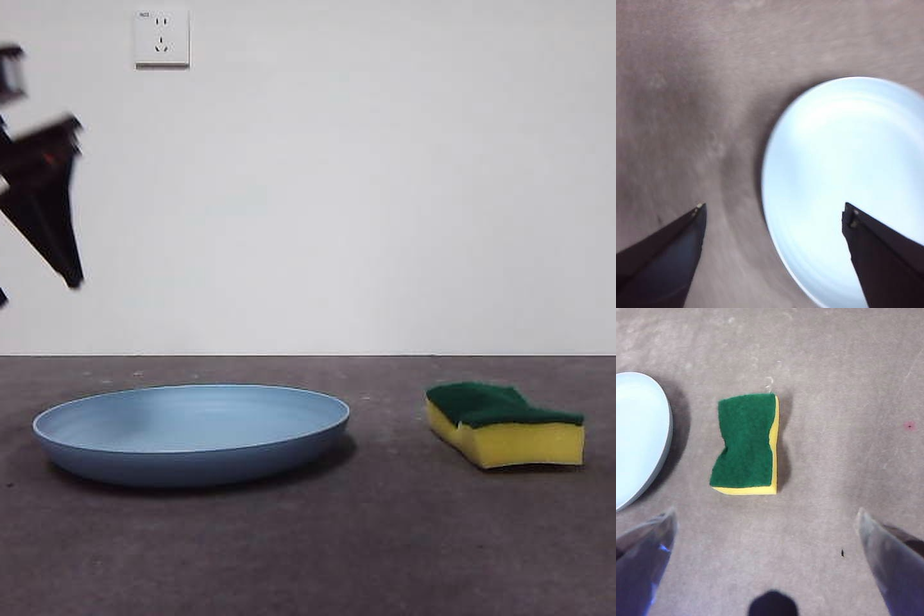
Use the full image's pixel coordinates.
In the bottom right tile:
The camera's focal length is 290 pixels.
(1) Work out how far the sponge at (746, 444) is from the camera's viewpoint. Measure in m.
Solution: Roughly 0.286 m.
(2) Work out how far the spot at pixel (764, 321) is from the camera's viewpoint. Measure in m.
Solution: Roughly 0.372 m.
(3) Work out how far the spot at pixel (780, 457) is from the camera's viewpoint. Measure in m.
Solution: Roughly 0.306 m.
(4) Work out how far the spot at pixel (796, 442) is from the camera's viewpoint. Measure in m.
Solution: Roughly 0.305 m.
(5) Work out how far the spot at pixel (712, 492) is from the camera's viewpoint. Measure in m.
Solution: Roughly 0.322 m.
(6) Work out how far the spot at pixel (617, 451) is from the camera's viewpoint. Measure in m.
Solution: Roughly 0.382 m.
